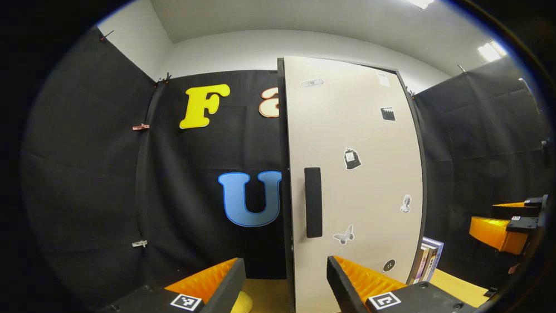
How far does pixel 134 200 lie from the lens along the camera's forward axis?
698mm

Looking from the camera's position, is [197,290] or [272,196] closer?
[197,290]

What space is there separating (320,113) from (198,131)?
0.74 m

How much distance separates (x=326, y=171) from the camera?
0.36 metres

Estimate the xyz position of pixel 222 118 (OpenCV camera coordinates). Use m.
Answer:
(-0.309, -0.247, 0.937)

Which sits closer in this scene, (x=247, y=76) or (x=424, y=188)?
(x=424, y=188)

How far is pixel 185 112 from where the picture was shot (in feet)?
3.02

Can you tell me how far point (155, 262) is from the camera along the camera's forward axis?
0.65 meters

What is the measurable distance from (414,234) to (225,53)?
154.5 centimetres

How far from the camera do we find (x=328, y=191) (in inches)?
13.83

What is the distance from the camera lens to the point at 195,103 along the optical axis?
93.6 centimetres

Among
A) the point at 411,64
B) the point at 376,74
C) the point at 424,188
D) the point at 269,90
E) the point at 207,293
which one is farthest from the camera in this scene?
the point at 411,64

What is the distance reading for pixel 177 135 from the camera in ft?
2.90

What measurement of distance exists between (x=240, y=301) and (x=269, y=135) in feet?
2.86

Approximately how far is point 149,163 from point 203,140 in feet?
1.16

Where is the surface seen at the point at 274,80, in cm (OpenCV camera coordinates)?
(-2.6, -55.1, 103.5)

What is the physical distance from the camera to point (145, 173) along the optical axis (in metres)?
0.78
